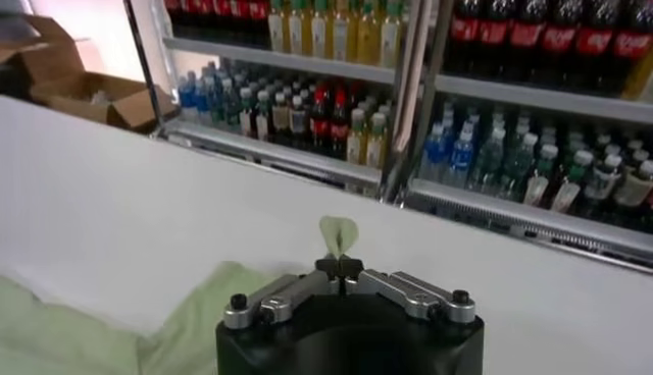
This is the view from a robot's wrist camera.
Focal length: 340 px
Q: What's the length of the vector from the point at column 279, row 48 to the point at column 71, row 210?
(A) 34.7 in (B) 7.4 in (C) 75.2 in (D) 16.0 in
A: (A) 34.7 in
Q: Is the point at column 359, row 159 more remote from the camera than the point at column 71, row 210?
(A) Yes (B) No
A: (A) Yes
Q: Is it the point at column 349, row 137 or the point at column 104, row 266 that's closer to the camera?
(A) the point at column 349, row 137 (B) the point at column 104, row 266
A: (B) the point at column 104, row 266
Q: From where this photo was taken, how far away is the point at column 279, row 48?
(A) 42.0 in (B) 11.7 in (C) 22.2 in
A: (A) 42.0 in
